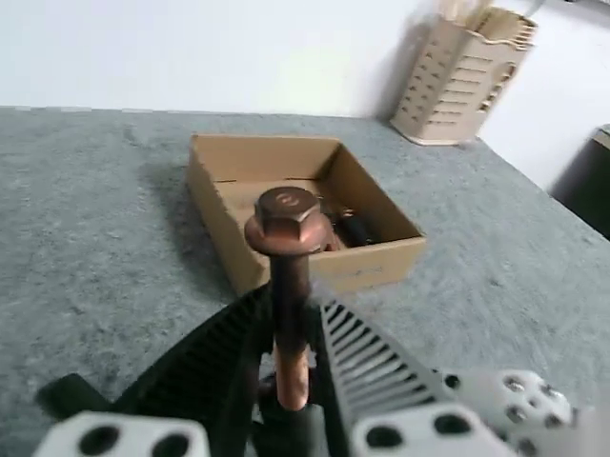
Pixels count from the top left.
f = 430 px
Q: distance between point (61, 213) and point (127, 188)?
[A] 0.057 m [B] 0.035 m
[A] 0.057 m
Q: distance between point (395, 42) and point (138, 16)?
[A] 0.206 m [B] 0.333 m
[B] 0.333 m
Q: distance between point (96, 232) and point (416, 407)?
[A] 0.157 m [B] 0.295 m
[B] 0.295 m
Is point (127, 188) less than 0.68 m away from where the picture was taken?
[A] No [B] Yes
[B] Yes
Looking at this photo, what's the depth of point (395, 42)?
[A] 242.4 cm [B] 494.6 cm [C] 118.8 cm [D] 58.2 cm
[D] 58.2 cm
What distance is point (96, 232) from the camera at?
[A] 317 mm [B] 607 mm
[A] 317 mm
